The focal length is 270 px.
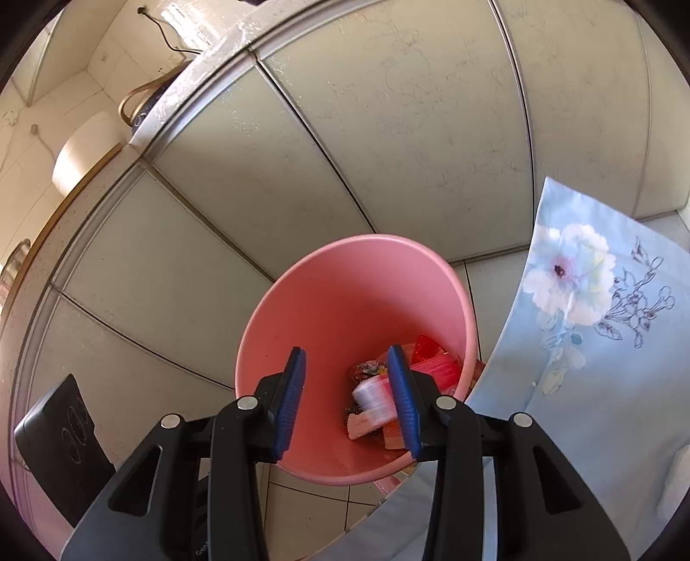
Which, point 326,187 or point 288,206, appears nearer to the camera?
point 326,187

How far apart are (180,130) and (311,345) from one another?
504 millimetres

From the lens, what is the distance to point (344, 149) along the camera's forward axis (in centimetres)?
45.5

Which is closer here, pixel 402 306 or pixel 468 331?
pixel 468 331

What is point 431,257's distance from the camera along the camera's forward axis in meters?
0.203

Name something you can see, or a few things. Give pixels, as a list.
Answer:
- floral cloth (603,323)

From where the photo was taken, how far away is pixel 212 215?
0.611 meters

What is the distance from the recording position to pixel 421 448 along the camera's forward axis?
0.064 metres

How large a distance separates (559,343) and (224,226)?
716 millimetres

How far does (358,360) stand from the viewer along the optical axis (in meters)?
0.390

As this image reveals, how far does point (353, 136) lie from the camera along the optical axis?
0.429 metres

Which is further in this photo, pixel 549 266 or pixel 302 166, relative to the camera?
pixel 302 166

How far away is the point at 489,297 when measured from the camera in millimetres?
598

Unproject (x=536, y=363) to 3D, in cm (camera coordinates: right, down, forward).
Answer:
(11.8, 4.9, 12.9)

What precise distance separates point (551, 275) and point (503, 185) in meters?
0.421

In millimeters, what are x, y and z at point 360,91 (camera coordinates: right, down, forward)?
(24, -319, 355)

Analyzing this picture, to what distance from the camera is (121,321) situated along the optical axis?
1.241ft

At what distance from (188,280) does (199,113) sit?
37.7 cm
